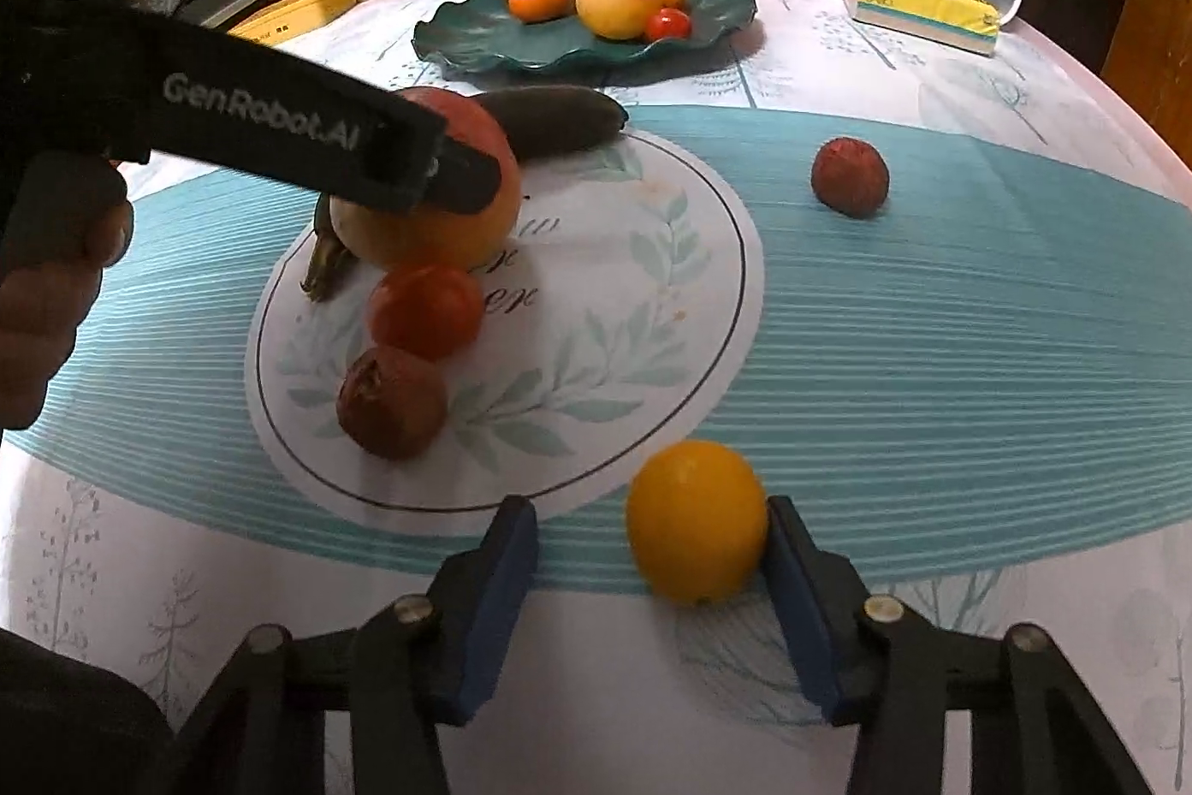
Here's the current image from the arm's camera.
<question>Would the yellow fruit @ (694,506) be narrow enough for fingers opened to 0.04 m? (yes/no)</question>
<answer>Yes</answer>
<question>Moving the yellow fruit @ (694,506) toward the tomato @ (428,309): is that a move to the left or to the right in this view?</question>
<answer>left</answer>
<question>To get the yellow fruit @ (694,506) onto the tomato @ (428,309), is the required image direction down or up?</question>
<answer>up</answer>
